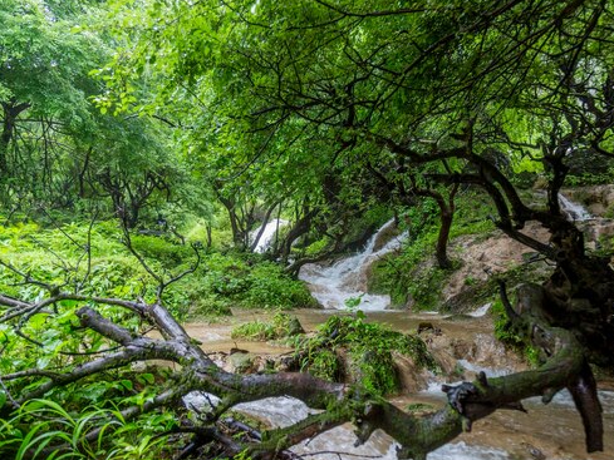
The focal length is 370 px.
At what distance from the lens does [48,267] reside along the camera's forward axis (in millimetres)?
6386

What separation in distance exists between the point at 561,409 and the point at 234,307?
748 cm

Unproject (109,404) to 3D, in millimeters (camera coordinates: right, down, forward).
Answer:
(-1243, 1105, 2374)

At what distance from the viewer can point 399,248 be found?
1292 centimetres

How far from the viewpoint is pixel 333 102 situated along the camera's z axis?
10.9ft

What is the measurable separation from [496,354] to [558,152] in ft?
9.56

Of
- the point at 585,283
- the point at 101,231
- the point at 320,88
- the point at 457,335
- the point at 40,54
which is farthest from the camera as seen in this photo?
the point at 101,231

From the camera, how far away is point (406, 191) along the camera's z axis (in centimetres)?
836

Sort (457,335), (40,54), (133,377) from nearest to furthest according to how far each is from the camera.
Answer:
(133,377), (457,335), (40,54)

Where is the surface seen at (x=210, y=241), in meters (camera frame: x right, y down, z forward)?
(-5.14, 0.61, 19.91)

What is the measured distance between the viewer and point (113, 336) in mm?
2497

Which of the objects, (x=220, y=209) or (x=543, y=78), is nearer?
(x=543, y=78)

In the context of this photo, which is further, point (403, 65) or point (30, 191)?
point (30, 191)

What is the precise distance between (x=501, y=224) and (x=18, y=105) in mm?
13293

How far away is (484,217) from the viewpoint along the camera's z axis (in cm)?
1238

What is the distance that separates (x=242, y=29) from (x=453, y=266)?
8.37m

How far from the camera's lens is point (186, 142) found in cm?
439

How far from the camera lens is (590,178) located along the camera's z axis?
12.8 m

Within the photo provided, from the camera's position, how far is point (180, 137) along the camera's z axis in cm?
461

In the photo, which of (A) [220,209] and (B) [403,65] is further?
(A) [220,209]

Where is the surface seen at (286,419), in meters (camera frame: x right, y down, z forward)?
(-0.17, 1.68, 3.26)

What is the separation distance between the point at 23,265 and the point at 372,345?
19.5 feet

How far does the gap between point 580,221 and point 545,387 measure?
1020 centimetres
